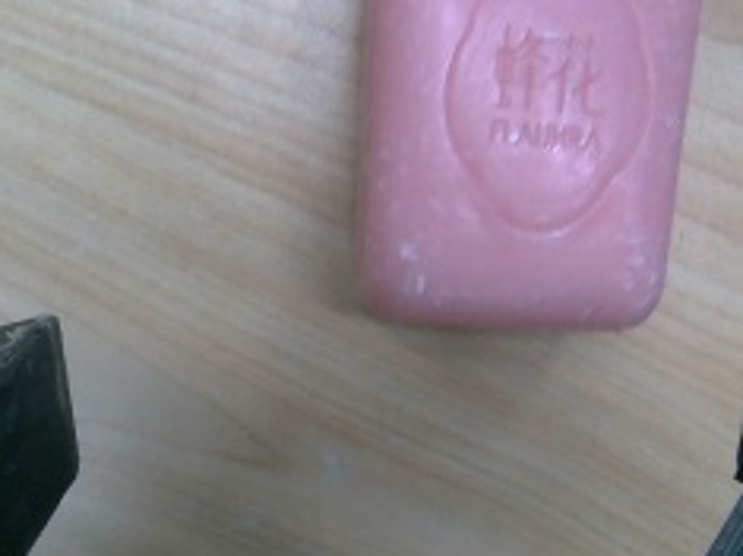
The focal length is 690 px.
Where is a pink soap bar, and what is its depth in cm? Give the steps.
Pixel: (535, 30)
Edges: (369, 123), (682, 137)
Size in the image = √((682 − 369)² + (137 − 123)²) = 313 px
Physical size ≈ 5.0 cm
Distance from the camera = focal length × physical size / size in the image = 690 × 5.0 / 313 = 11.0 cm
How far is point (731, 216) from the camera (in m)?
0.14
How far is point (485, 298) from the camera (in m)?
0.11
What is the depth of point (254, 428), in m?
0.14
